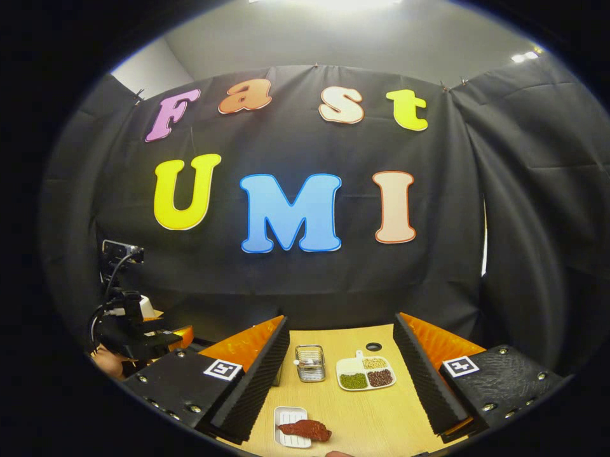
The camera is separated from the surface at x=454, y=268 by 0.643 m.
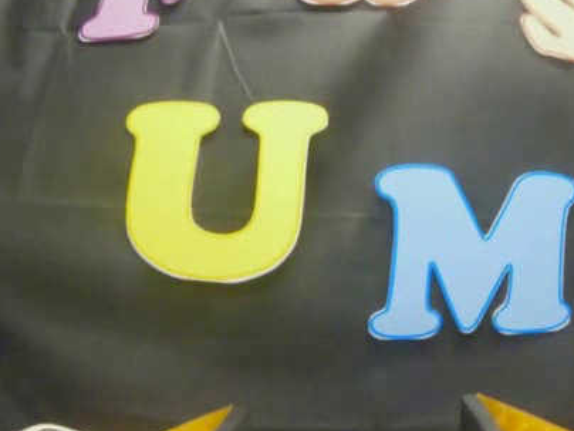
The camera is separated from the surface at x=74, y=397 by 0.721 m.
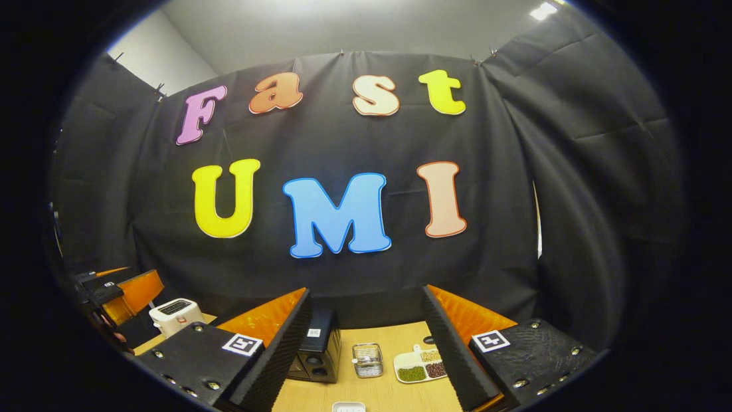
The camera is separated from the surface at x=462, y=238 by 0.725 m.
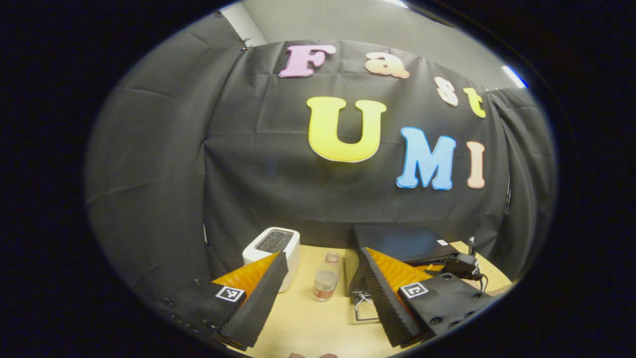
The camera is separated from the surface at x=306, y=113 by 0.632 m.
